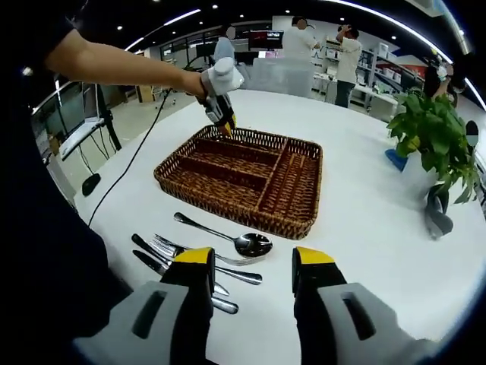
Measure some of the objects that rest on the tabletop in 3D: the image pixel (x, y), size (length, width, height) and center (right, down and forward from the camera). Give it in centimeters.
silver spoon: [248, 245]; [19.9, 3.7, 2.8]; [-5.0, 8.7, 26.5] cm

